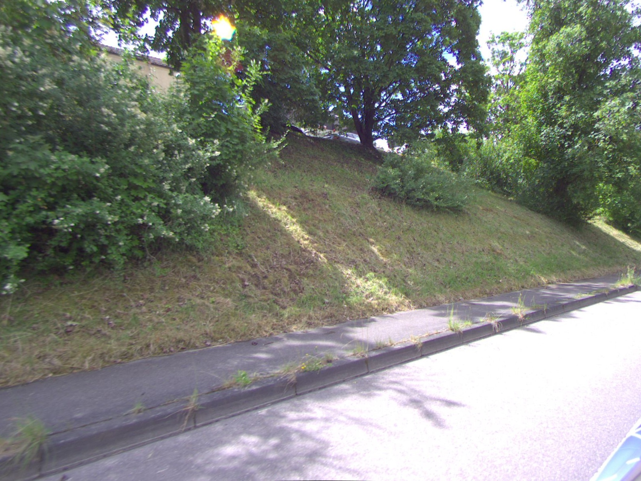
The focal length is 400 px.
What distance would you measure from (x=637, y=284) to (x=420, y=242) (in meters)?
7.19

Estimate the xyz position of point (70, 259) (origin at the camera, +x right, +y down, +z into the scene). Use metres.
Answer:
(-3.09, 0.23, 4.95)

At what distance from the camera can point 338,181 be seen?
43.2ft

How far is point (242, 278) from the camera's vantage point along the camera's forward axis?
6.41 metres

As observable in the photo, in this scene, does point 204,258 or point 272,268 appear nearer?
point 204,258

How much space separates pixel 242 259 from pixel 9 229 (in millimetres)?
3230

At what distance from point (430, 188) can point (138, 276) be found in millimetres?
10000

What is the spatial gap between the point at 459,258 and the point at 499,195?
13.4 m

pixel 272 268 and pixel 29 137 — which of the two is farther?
pixel 272 268

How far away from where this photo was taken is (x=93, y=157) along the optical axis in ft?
17.8

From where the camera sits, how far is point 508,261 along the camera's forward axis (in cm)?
1184

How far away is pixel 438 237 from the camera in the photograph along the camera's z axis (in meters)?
11.2

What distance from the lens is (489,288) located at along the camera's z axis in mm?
9555

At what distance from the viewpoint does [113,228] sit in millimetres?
5162

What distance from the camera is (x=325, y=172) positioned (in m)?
13.7

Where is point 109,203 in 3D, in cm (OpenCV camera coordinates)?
(-251, -43, 476)

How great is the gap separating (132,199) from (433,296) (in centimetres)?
586

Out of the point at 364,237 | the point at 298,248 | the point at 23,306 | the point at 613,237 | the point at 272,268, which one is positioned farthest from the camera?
the point at 613,237

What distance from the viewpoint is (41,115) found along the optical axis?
5.35 meters

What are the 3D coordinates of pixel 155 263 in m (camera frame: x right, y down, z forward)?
(-2.35, 0.32, 5.67)

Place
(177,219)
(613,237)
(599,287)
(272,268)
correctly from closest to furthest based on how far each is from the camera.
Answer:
(177,219)
(272,268)
(599,287)
(613,237)

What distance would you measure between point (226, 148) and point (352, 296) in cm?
350

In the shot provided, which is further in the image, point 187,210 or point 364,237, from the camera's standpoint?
point 364,237
